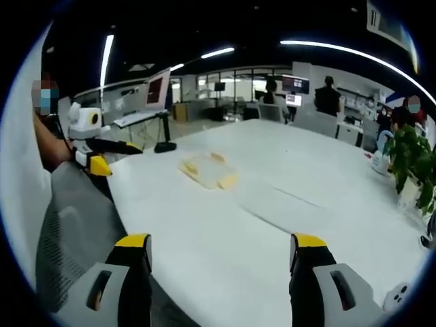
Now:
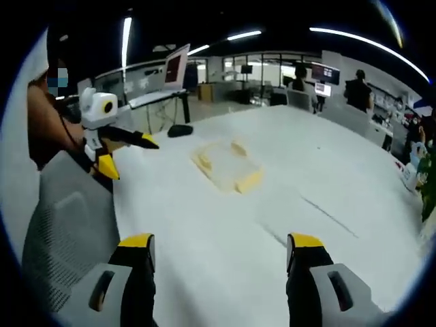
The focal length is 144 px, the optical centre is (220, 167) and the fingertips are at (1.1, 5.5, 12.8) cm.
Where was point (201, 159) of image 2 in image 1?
[188, 167]
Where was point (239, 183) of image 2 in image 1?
[221, 182]
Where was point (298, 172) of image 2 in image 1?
[271, 170]
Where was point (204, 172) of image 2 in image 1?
[190, 176]
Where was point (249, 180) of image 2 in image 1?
[229, 179]
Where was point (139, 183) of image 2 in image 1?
[133, 192]
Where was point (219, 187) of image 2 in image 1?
[205, 187]
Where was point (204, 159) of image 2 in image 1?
[191, 166]
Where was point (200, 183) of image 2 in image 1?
[187, 186]
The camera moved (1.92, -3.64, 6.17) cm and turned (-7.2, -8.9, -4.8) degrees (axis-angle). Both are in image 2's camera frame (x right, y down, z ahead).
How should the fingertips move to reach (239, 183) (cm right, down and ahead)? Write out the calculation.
Match in image 1: (221, 182)
Lens distortion: small
Without the rotation = (221, 182) rotated by (7.2, 8.9, 4.8) degrees = (243, 165)
Shift in y = 165 - 183 = -18 px
Pixels from centre = 165 - 167 = -2 px
Depth = (focal length × move down - pixels from centre × move ahead) / shift = (144 × (-3.64) - (-2) × 6.17) / (-18) = (-524.16 - (-12.34)) / (-18) = -511.82 / (-18) = 28.4 cm
Right of the camera = (x - centre x) × depth / focal length = (239 - 220) × 28.4 / 144 = 3.7 cm
Down from the camera = (y - centre y) × depth / focal length = (183 - 167) × 28.4 / 144 = 3.2 cm
From the fingertips = (right, down, depth) - fingertips = (3.7, 3.2, 28.4) - (1.1, 5.5, 12.8) = (2.6, -2.3, 15.6) cm
Would closing now pinch that exact spot? no
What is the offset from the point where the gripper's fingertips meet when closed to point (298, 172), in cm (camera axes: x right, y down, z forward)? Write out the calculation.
Match in image 1: (271, 170)
Lens distortion: small
Without the rotation = (271, 170) rotated by (7.2, 8.9, 4.8) degrees = (298, 157)
Shift in y = 157 - 172 = -15 px
Pixels from centre = 157 - 167 = -10 px
Depth = (focal length × move down - pixels from centre × move ahead) / shift = (144 × (-3.64) - (-10) × 6.17) / (-15) = (-524.16 - (-61.7)) / (-15) = -462.46 / (-15) = 30.8 cm
Right of the camera ≈ 18.7 cm
Down from the camera ≈ 1.0 cm
From the fingertips = (right, down, depth) - fingertips = (18.7, 1.0, 30.8) - (1.1, 5.5, 12.8) = (17.6, -4.5, 18.0) cm
Would closing now pinch that exact spot? no
